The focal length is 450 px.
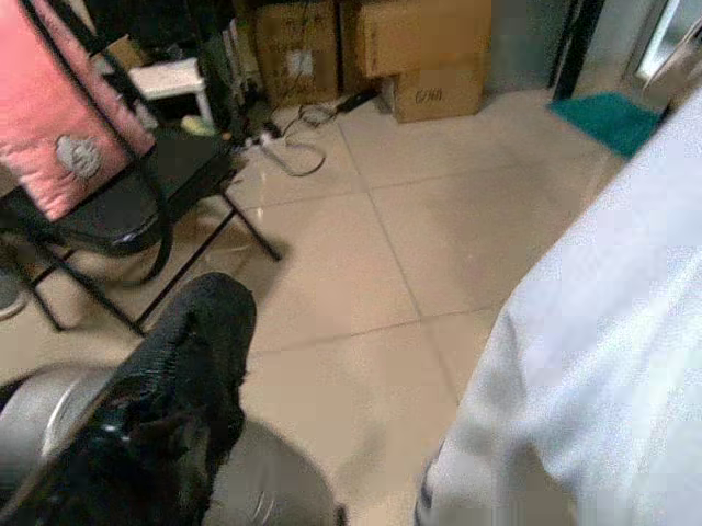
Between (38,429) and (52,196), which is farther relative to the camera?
(52,196)

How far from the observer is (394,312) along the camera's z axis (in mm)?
984

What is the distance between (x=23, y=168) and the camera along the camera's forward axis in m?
0.771

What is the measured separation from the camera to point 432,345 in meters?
0.928

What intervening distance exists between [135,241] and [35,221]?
20.5 cm

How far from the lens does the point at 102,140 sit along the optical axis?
83.6 centimetres

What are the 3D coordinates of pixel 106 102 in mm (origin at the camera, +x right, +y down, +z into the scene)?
(-474, -309, 868)

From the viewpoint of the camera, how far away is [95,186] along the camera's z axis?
845mm

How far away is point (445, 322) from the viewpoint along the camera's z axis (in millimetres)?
964

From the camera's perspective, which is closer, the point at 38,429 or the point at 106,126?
the point at 38,429

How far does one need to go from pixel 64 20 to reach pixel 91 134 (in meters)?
0.305

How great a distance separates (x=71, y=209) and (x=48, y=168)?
8.0 centimetres

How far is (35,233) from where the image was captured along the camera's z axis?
815 millimetres

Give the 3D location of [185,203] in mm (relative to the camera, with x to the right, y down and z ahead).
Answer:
(-308, -106, 842)

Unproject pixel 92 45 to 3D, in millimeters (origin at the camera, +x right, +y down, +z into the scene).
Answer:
(-551, -463, 954)

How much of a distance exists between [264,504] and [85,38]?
1.051 metres

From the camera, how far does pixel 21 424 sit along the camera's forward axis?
0.238m

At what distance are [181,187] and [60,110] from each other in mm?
241

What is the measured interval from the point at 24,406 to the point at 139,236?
55.8 cm

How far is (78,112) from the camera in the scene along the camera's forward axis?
803mm
